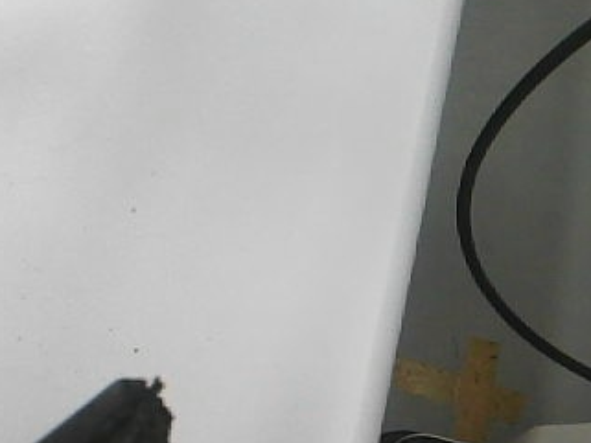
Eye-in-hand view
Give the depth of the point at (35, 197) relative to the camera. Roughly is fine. 26 cm
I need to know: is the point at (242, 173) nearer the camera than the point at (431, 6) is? yes
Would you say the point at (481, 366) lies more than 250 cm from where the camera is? no
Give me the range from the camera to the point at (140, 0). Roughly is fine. 30 cm
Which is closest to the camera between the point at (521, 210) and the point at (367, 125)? the point at (367, 125)
